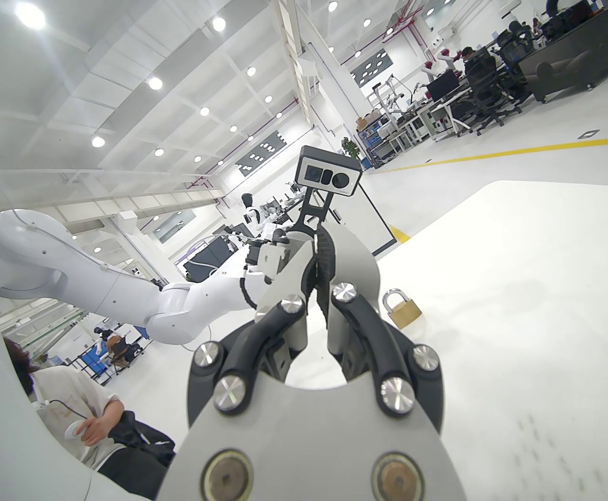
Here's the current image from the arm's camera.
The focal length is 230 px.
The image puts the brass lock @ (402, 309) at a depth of 0.34m.
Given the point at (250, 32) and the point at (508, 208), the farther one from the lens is the point at (250, 32).
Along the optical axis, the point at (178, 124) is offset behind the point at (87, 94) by 1.61m.
